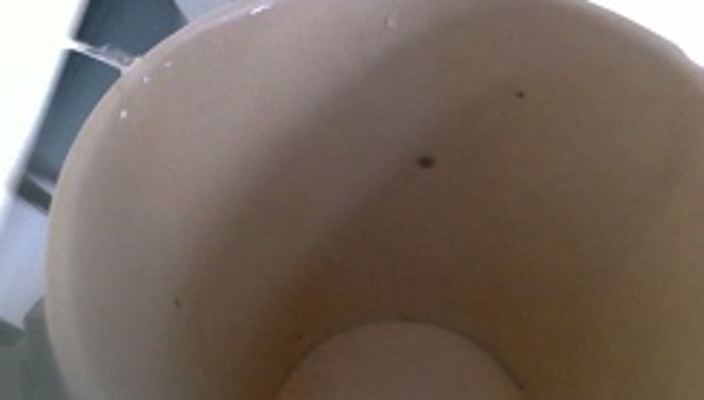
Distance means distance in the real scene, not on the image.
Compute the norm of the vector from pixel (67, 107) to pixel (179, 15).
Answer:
about 31.3 cm
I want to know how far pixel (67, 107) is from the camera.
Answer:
about 92.4 cm
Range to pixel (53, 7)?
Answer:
about 34.7 cm
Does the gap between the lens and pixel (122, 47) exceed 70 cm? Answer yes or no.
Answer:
yes
